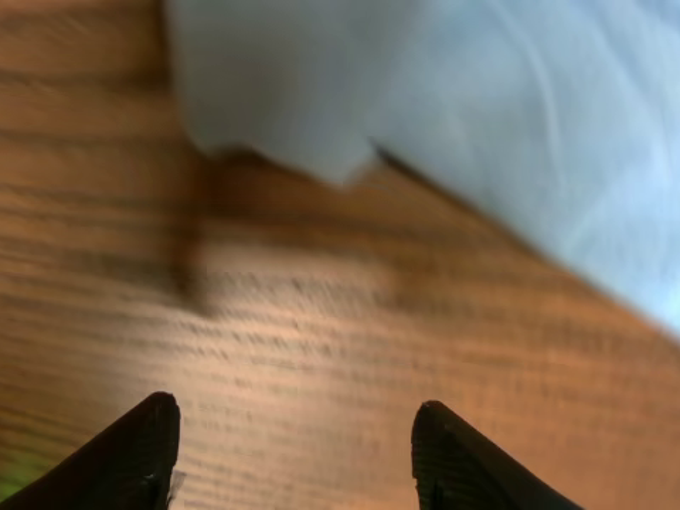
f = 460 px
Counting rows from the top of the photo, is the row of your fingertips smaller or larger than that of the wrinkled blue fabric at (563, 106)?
larger
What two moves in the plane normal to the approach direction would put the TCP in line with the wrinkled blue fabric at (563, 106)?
5.6 cm to the right; 5.8 cm up
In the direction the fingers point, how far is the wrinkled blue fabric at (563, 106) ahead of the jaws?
2.8 cm
